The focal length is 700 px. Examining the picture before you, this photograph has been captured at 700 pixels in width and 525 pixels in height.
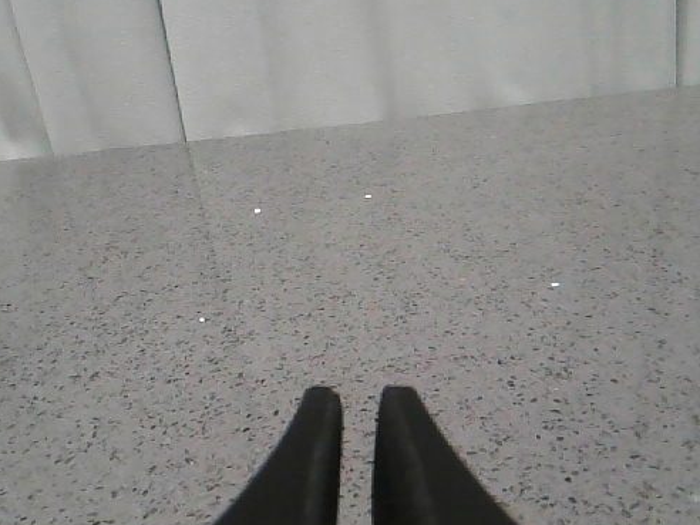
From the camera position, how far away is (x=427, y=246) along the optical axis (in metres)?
0.373

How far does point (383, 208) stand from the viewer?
0.429m

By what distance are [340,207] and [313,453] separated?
35.5cm

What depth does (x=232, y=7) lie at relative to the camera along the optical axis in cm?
56.7

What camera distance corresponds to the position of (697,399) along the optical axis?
24.1 cm

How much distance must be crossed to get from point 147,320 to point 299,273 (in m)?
0.078

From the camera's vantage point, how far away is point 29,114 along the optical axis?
2.011 ft

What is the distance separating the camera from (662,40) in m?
0.595

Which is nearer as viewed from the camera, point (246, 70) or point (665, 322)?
point (665, 322)

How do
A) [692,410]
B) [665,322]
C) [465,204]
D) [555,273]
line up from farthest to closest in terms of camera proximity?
[465,204]
[555,273]
[665,322]
[692,410]

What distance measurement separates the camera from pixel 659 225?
14.36 inches

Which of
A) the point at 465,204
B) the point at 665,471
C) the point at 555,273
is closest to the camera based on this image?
the point at 665,471

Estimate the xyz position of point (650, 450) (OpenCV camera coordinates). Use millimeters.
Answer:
(95, 59, 223)

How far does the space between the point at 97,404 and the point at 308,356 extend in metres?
0.084

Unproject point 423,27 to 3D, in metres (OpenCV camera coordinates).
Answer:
(0.063, -0.203, 0.600)

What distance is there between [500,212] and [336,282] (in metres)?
0.115

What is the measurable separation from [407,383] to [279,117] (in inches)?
15.59

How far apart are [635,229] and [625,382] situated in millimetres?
134

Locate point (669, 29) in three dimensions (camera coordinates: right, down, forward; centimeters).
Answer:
(27.2, -19.8, 59.1)

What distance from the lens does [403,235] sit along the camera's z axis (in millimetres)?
390

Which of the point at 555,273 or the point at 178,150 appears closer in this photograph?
the point at 555,273

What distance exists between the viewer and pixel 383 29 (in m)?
0.597

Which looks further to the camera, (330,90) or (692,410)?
(330,90)
